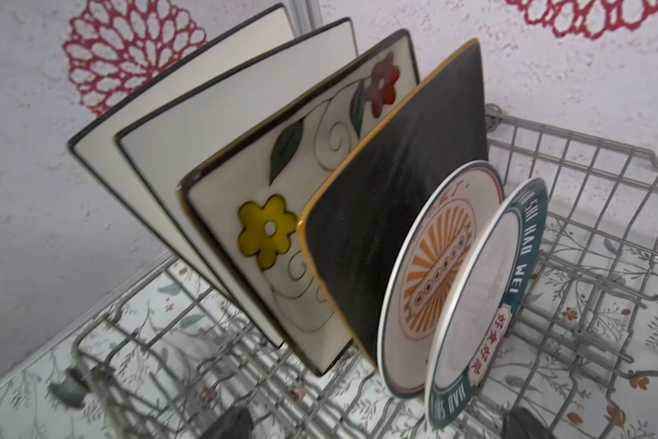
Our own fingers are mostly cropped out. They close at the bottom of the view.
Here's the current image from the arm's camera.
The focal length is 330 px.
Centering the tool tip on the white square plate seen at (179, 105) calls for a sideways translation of 13 cm left.
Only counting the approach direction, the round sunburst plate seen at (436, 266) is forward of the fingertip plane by 16 cm.
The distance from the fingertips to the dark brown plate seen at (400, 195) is 16 cm.
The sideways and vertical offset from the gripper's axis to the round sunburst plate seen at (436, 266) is 5 cm right and 5 cm down.
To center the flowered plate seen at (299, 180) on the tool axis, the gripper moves 5 cm left and 2 cm up.
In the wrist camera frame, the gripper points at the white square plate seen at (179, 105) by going up.
